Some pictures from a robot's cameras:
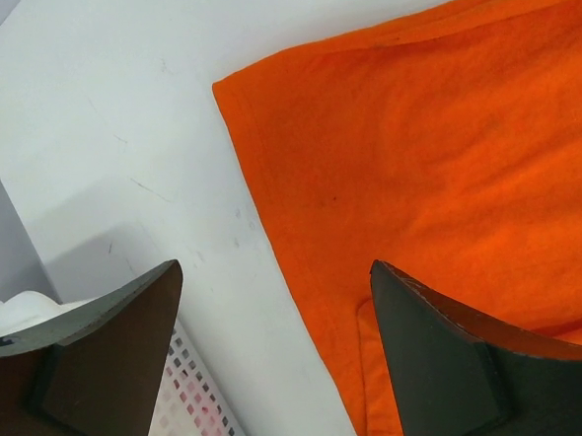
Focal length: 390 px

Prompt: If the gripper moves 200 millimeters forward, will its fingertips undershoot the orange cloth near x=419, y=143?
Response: no

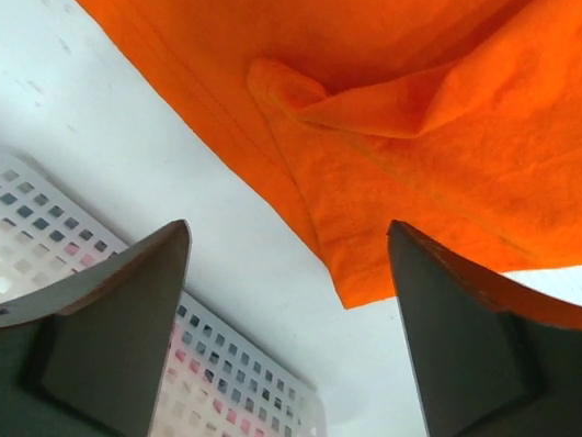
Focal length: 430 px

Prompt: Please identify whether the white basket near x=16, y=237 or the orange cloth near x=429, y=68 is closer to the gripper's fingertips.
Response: orange cloth

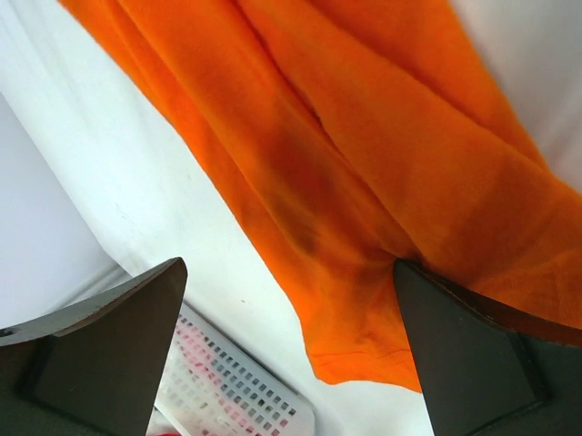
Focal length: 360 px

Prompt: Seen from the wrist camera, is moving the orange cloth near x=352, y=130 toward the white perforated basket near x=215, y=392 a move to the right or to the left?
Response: left

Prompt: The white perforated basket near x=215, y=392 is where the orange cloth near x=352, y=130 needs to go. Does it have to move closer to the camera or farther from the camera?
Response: farther

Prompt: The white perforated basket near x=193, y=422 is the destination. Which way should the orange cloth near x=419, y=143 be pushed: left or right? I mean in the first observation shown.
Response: left

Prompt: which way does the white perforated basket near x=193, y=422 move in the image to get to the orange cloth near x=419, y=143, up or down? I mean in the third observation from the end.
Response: up

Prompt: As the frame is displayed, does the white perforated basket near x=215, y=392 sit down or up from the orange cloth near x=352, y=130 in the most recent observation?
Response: down

